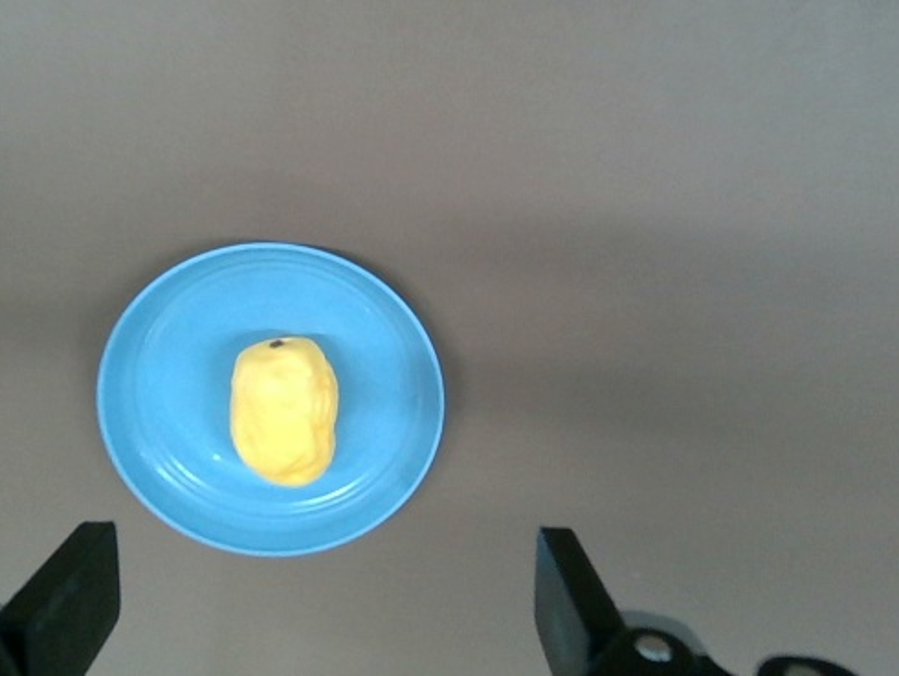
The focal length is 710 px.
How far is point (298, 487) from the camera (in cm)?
44.4
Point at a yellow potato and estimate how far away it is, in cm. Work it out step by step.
Location: (285, 403)
Edge pixels: (232, 411), (336, 411)
Size in the image = 336 − 232 = 104 px
Physical size ≈ 5.7 cm
Depth = focal length × physical size ÷ size in the image = 710 × 5.7 ÷ 104 = 38.9 cm
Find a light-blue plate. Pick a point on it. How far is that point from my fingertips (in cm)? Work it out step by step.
Where the fingertips would meet: at (333, 540), depth ≈ 16.4 cm
Light-blue plate: at (235, 296), depth ≈ 40.7 cm
Forward = object depth − fingertip depth = 40.7 − 16.4 = 24.3 cm
Right of the fingertips ≈ -7.2 cm
Down from the fingertips ≈ -5.1 cm
Straight-line distance = √(forward² + right² + down²) = √(24.3² + (-7.2)² + (-5.1)²) = 25.9 cm
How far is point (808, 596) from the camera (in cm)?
48.3
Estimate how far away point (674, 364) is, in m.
0.434
